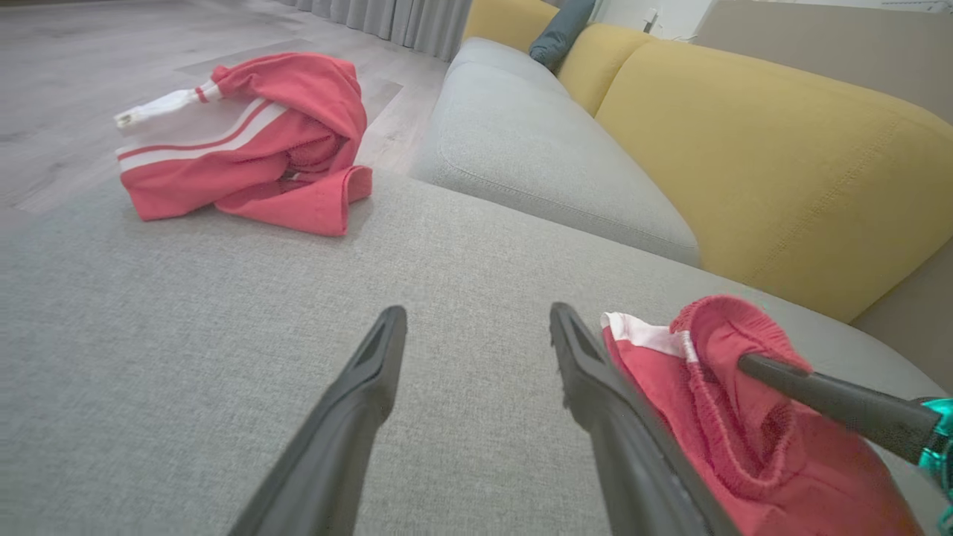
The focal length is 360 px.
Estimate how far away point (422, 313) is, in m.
0.240
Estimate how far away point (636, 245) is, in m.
0.654
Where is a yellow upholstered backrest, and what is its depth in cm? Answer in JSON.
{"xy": [799, 164], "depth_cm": 59.2}
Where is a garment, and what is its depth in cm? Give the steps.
Location: (243, 142)
Edge pixels: (243, 63), (243, 216)
Size in the image = 216 - 63 = 153 px
Actual size ~ 9.9 cm
Distance from the camera = focal length * actual size / size in the image = 360 * 9.9 / 153 = 23.3 cm
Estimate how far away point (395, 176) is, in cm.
40.6
